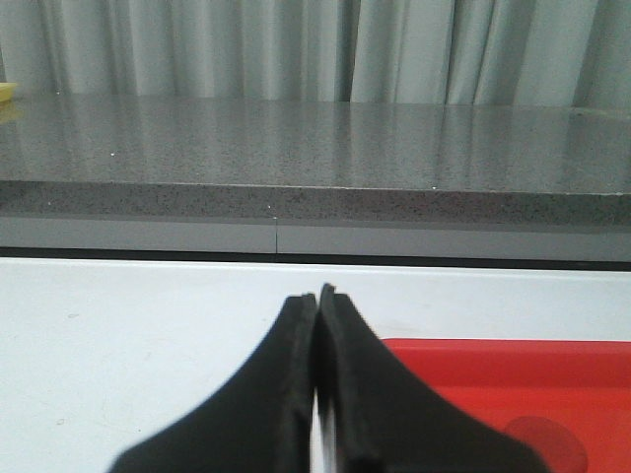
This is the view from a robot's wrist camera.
- What's the z-distance of the spot at pixel (340, 377) from the camera?
A. 83 mm B. 41 mm
- A.
- the spot at pixel (311, 40) vs the spot at pixel (291, 364), which is further away
A. the spot at pixel (291, 364) B. the spot at pixel (311, 40)
- B.
- Distance, the spot at pixel (221, 83) to the spot at pixel (175, 303)?
A. 750 mm B. 360 mm
- A.
- please estimate depth for the spot at pixel (230, 349)
A. 421 mm B. 214 mm C. 300 mm
- A.
- what is distance of the spot at pixel (175, 303) to the camera
A. 488 mm B. 250 mm
- A.
